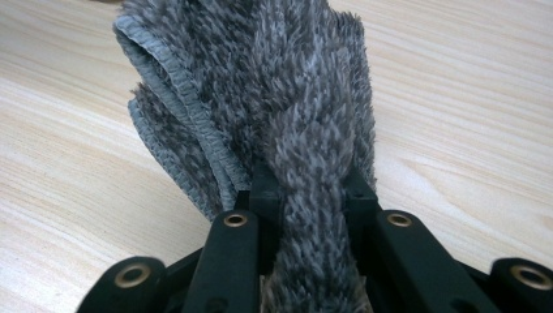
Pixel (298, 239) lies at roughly 0.070 m from the camera.
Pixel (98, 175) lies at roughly 0.168 m from the camera.
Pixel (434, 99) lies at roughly 0.207 m from the camera.
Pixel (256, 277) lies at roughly 0.054 m from the camera.
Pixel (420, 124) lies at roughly 0.196 m from the camera.
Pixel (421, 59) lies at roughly 0.225 m from the camera.
